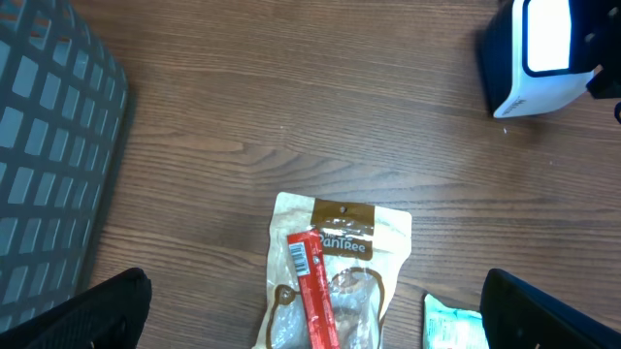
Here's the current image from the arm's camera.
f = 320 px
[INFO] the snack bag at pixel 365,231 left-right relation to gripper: right
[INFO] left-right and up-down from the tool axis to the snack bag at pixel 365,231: 58 millimeters to the right, 132 millimeters down
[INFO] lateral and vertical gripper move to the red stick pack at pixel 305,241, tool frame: 7 millimeters to the left, 133 millimeters down
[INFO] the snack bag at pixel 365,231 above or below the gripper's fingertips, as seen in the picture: above
